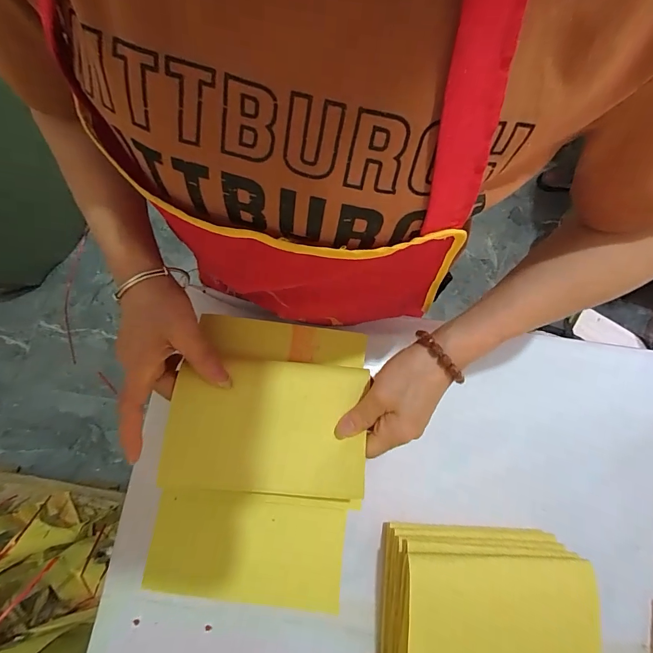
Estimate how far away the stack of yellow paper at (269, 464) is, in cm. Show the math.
Edges: (280, 322), (241, 603)
Real size ≈ 23.6 cm
Size in the image = √((280 − 241)² + (603 − 322)²) = 284 px
Focal length ≈ 370 px
Depth = focal length × real size ÷ size in the image = 370 × 23.6 ÷ 284 = 30.7 cm
